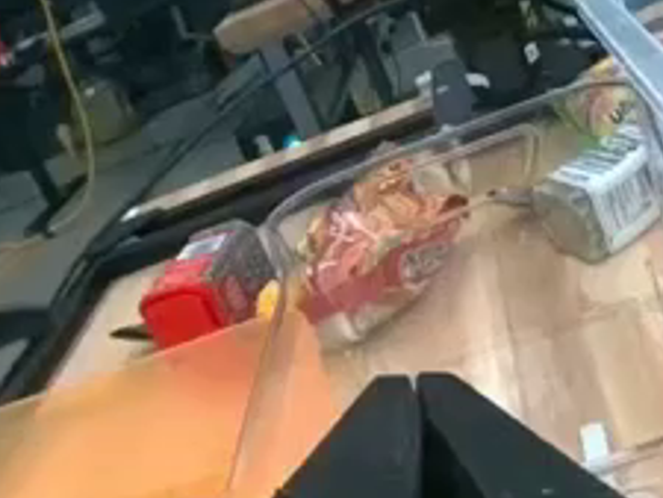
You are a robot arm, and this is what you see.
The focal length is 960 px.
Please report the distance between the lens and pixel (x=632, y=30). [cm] 32.3
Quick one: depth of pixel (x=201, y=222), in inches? 32.3
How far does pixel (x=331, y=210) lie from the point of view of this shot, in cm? 70.9
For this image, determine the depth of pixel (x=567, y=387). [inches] 16.3
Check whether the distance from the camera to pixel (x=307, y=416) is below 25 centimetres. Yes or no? No
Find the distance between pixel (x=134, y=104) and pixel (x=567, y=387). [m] 4.546
